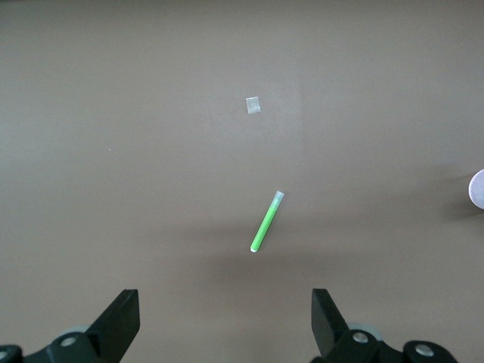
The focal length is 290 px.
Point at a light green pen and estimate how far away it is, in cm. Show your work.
Pixel: (269, 215)
Edges: (252, 251), (280, 192)
Size in the image = √((280 − 252)² + (251 − 192)²) = 65 px
Physical size ≈ 13.0 cm
Depth = focal length × physical size ÷ size in the image = 290 × 13.0 ÷ 65 = 58.0 cm
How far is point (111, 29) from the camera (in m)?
0.563
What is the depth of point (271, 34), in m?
0.546
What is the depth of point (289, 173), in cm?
57.1
